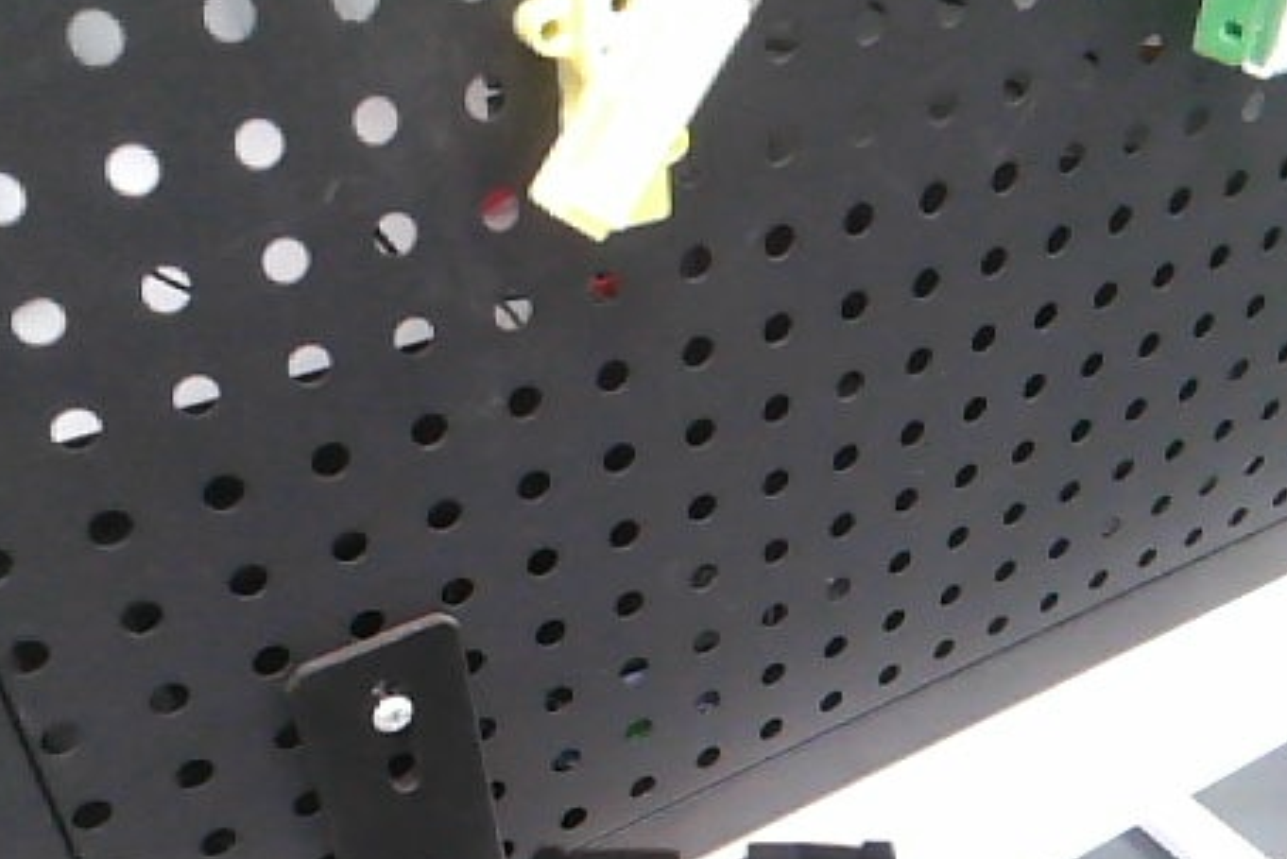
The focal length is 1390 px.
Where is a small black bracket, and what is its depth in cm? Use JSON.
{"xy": [386, 718], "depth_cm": 23.5}
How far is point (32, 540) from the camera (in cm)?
19.2
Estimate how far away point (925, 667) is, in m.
0.315
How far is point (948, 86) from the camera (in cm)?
23.4
